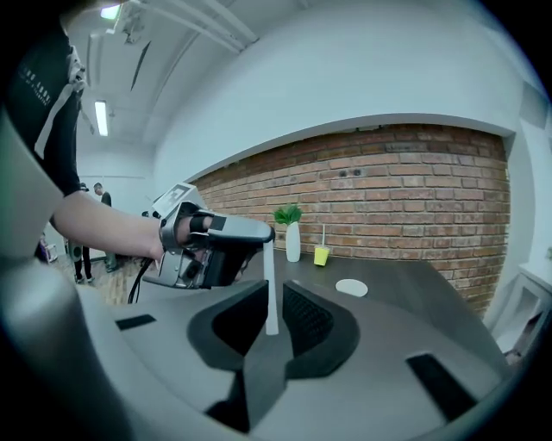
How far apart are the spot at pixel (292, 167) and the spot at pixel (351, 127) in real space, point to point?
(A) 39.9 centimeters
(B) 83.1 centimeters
A
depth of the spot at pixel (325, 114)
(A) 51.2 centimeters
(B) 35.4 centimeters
A
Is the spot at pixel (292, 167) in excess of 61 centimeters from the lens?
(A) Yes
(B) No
A
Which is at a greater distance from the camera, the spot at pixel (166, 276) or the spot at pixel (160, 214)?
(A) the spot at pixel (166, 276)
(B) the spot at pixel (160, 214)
B
